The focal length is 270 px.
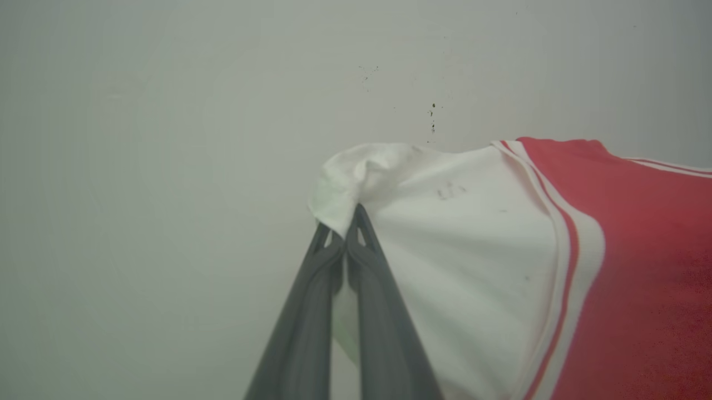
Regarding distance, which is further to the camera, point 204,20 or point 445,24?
point 445,24

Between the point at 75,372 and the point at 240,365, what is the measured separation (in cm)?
23.4

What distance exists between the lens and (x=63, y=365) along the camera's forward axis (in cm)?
34.4

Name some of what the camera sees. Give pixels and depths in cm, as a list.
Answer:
- pale plain wall (167, 111): 32.2 cm

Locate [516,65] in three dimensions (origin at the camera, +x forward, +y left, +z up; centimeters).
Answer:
(38.2, -23.4, 18.1)

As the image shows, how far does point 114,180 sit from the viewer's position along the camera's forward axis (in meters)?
0.325

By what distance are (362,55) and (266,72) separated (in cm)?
11.6

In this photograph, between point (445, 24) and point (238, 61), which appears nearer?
point (238, 61)

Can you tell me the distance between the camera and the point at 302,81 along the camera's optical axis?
0.324 metres

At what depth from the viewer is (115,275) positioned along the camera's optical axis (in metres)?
0.335

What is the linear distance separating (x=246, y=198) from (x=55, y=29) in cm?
31.1

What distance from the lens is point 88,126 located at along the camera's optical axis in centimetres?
31.8

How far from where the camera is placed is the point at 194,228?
33.5cm

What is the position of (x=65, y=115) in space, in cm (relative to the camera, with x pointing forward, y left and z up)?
(31.5, 35.3, 9.3)

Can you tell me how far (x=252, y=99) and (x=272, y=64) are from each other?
48 millimetres

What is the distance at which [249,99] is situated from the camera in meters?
0.324

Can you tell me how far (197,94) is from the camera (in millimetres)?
321
